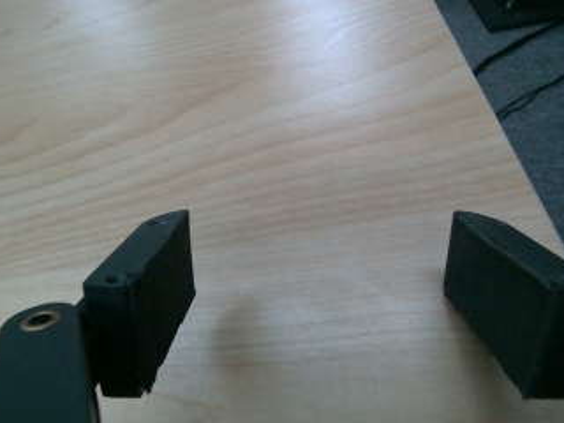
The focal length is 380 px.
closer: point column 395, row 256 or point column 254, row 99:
point column 395, row 256
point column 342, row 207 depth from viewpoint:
129 millimeters
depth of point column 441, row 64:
157 millimeters
